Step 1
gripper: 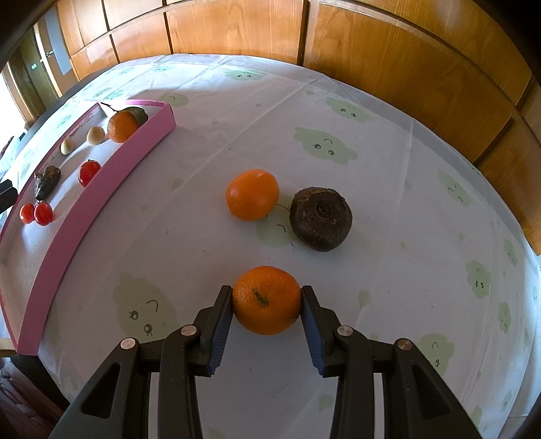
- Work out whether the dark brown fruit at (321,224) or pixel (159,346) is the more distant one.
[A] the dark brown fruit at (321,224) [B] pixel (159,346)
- A
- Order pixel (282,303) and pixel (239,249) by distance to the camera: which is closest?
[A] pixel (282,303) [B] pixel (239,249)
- A
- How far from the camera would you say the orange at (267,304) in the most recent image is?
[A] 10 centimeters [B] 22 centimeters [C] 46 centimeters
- A
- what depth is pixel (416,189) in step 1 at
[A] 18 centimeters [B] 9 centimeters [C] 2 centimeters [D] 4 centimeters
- A
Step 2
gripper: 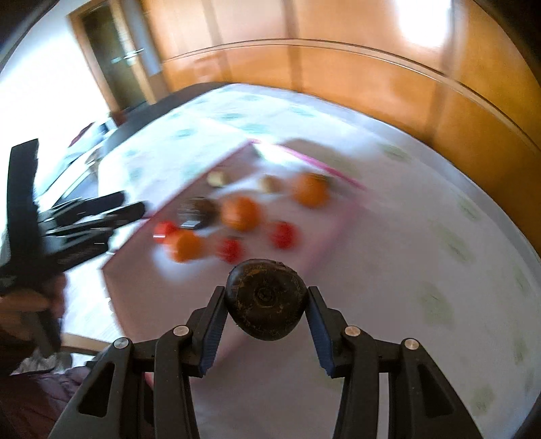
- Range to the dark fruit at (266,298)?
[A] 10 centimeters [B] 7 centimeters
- A
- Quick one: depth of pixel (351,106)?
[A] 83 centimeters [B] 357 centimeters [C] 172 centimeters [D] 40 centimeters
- D
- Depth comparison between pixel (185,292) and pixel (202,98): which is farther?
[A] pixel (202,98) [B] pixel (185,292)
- A
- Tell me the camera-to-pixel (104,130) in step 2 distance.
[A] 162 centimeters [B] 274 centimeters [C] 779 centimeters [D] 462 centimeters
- A
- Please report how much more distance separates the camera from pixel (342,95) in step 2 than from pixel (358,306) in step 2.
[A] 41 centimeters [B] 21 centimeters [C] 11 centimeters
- B
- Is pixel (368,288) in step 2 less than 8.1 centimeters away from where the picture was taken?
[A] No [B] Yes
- A
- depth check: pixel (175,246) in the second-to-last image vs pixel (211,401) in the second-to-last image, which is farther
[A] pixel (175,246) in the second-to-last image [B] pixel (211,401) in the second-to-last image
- A
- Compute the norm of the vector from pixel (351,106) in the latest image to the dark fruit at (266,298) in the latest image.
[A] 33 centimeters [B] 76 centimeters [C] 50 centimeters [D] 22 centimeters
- C
